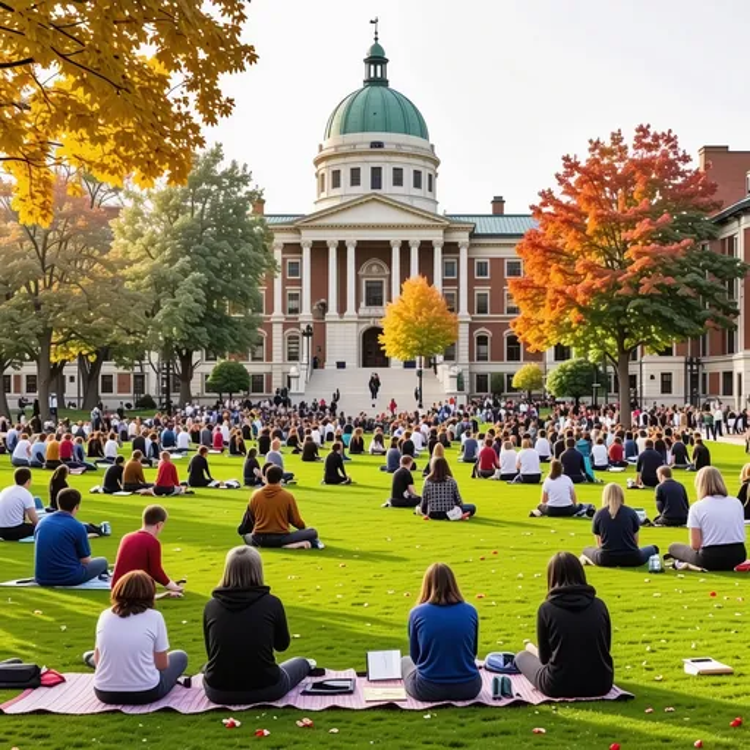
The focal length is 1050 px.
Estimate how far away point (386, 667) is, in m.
8.398
